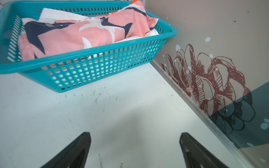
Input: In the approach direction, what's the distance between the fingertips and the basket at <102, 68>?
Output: About 6.0in.
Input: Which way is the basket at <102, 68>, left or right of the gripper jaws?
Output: Left.
